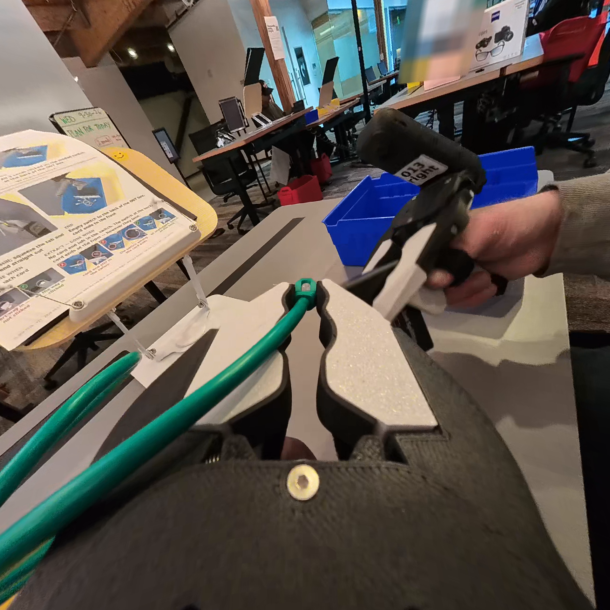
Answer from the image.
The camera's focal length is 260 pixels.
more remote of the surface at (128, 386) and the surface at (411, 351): the surface at (128, 386)
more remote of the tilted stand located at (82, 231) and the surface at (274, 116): the surface at (274, 116)
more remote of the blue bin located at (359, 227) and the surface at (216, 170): the surface at (216, 170)
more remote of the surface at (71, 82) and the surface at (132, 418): the surface at (71, 82)
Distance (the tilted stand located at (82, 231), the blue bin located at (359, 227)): 41.4 cm
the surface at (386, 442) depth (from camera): 6.1 cm
